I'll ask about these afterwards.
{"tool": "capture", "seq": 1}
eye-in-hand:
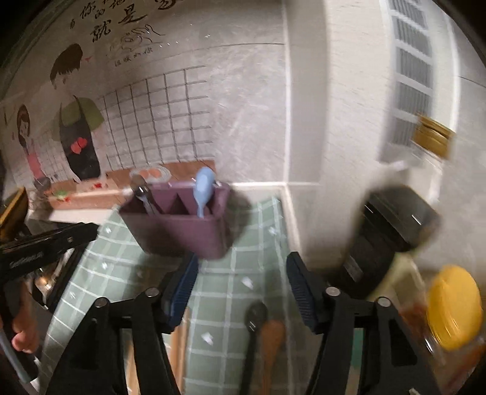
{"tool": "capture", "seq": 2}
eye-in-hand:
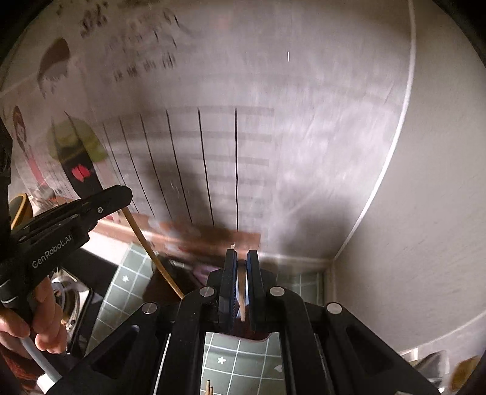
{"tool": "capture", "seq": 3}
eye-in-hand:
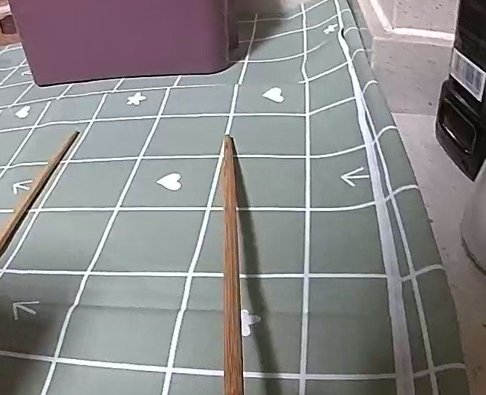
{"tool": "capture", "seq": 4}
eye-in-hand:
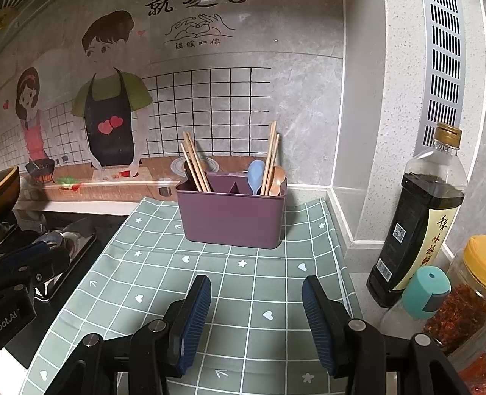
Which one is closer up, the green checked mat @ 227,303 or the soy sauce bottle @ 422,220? the soy sauce bottle
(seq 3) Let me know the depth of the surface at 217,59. 35.5 cm
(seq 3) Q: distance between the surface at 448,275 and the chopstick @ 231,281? 10.0 cm
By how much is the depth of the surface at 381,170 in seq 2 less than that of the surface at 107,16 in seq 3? 15.5 cm
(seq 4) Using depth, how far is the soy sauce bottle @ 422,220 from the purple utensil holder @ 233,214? 28.4 cm
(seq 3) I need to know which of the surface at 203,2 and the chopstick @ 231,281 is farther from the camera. the surface at 203,2
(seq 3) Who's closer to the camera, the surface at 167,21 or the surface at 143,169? the surface at 143,169
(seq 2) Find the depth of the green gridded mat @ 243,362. 24.0 cm
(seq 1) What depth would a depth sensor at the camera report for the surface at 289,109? 30.1 cm
